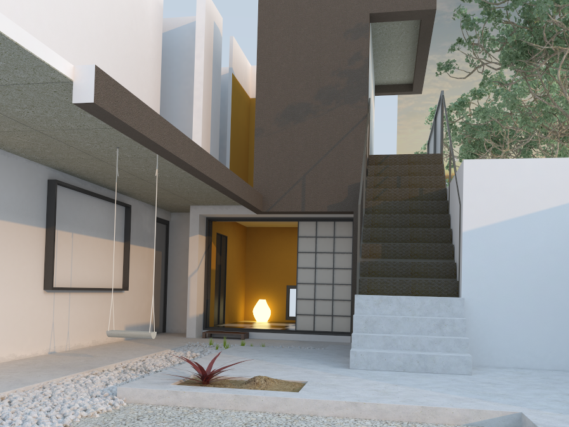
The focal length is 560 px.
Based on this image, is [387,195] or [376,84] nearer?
[387,195]

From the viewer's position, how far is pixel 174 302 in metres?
10.0

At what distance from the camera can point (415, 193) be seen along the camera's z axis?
7933 mm

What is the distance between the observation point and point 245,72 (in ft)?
40.5

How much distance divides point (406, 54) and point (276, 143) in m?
3.52

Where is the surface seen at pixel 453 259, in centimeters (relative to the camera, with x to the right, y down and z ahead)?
(205, 56, 678)

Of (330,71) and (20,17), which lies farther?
(330,71)

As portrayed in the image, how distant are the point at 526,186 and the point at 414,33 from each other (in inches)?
187

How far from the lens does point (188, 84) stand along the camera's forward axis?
34.6 feet

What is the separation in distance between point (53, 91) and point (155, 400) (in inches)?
92.3

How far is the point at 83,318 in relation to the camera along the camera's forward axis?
7.21 m

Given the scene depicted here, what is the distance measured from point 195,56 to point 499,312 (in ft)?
21.2

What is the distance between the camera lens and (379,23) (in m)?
9.59

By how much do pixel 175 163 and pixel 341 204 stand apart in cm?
359

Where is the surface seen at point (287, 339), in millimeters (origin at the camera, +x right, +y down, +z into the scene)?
(53, 2075, 9111)

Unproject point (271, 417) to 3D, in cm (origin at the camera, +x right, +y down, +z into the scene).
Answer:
(-9, 140, 373)

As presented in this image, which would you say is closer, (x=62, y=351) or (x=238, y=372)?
(x=238, y=372)

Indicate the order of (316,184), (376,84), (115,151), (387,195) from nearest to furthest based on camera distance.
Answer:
(115,151), (387,195), (316,184), (376,84)

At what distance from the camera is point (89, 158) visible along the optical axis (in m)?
6.13

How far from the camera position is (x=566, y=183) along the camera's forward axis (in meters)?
6.02

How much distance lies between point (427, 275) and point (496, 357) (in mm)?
1207

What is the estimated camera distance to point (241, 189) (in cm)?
756

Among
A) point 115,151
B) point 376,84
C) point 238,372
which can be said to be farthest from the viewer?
point 376,84
